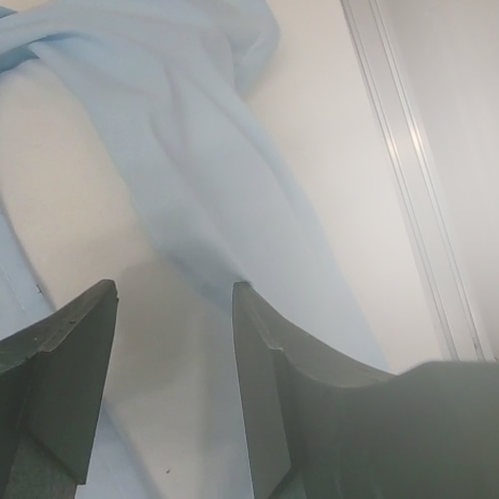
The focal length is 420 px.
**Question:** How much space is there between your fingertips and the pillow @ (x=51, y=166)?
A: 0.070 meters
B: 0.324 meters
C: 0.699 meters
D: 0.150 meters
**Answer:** A

